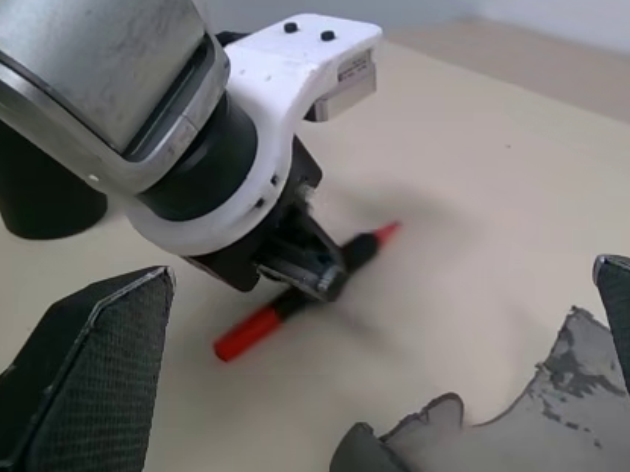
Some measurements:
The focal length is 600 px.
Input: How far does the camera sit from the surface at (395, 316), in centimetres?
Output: 28.0 cm
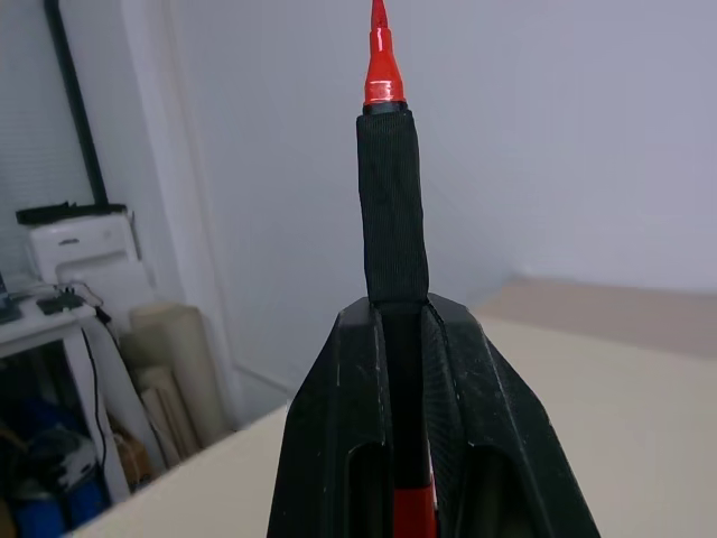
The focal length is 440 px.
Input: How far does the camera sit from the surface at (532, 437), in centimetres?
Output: 6.0 cm
